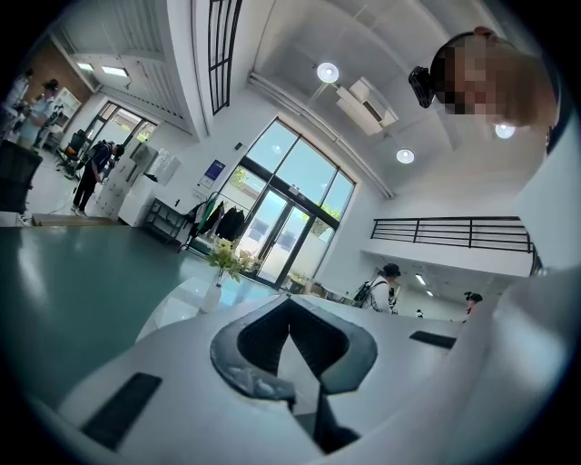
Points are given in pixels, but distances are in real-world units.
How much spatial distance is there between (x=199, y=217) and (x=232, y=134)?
2.23 metres

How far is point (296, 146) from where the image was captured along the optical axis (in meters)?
3.91

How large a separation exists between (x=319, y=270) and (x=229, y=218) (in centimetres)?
298.4

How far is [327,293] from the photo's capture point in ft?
11.43

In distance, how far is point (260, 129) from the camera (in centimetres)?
316.4

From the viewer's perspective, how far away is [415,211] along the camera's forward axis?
347.7cm

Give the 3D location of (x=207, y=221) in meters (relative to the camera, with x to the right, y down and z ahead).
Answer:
(-1.714, -0.181, 2.609)

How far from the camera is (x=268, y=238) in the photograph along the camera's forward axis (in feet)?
11.99

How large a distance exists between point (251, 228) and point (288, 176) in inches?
71.83

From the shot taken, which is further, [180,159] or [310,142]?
[310,142]

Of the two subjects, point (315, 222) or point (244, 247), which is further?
point (315, 222)

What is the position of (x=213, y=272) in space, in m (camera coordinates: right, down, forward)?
(-1.589, 0.890, 2.596)

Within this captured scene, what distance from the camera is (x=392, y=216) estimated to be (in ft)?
13.61

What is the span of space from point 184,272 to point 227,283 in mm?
840

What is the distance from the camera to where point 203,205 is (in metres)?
2.62

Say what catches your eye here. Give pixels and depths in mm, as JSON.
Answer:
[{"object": "flowers", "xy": [230, 259], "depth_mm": 523}]

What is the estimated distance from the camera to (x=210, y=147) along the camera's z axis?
2.72 meters
